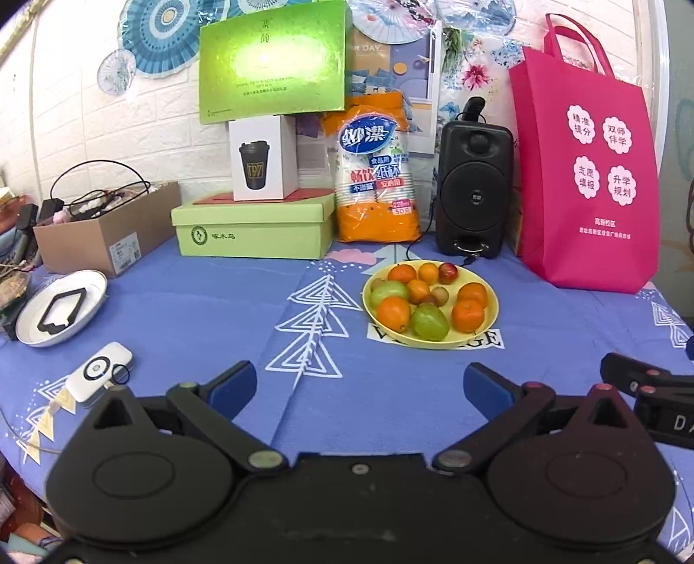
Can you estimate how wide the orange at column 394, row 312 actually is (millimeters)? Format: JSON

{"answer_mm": 41}

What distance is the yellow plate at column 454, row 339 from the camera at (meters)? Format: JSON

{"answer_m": 0.375}

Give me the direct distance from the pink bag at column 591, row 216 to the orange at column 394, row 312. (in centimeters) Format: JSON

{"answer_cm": 38.6}

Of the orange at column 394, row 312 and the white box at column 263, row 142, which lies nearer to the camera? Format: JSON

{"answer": "orange"}

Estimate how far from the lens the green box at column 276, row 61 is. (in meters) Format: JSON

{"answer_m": 0.434}

